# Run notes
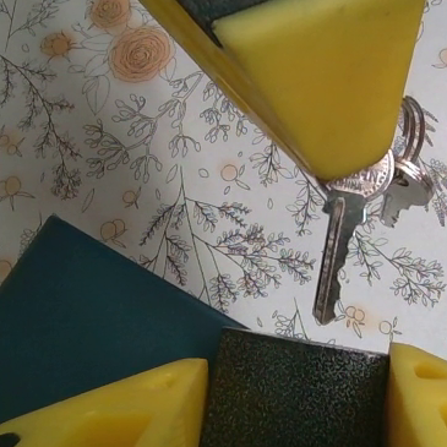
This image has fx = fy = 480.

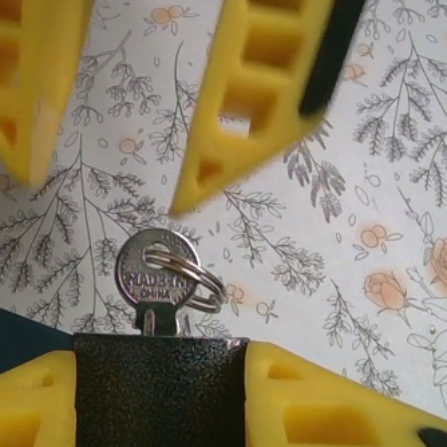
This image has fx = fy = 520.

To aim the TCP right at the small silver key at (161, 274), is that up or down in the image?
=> Go up.
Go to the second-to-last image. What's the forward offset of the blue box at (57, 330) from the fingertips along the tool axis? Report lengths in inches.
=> 0.5 inches or so.
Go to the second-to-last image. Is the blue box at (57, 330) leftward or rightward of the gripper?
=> I'm going with left.
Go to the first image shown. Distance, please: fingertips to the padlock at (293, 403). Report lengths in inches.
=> Distance is 0.4 inches.
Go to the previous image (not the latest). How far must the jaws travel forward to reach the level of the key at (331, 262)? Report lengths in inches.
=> Approximately 0.5 inches.
